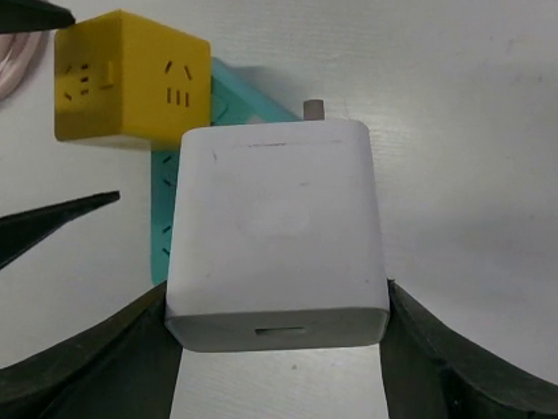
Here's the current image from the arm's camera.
A speaker who always confuses left and right asks for 'the left one' of the yellow cube at (134, 84) and the white block at (276, 269) in this picture. Which do they actually want, the white block at (276, 269) or the yellow cube at (134, 84)?
the white block
If the two objects were slid sideways until they lined up along the camera's line of sight, which would block the other from view, the yellow cube at (134, 84) or the white block at (276, 269)?
the white block
If a depth image from this camera shows near things brighter, would the yellow cube at (134, 84) appear darker than the white block at (276, 269)?
yes
If this picture were rotated 180 degrees, would the yellow cube at (134, 84) end up to the left or right of the white block at (276, 269)?
right
